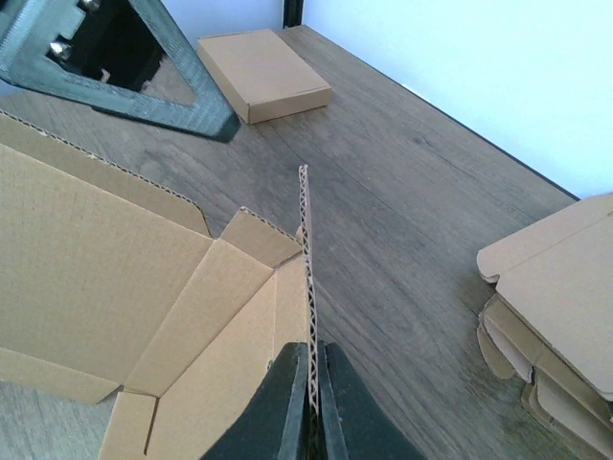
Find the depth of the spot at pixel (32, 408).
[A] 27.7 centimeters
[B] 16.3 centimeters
A
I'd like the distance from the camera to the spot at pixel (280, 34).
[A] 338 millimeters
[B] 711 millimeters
B
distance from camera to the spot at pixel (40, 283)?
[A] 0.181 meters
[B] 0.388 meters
A
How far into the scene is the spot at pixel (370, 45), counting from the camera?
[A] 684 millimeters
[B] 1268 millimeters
A
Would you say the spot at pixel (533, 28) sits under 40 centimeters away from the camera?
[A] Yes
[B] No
B
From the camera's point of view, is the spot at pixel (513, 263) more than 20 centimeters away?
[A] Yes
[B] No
A
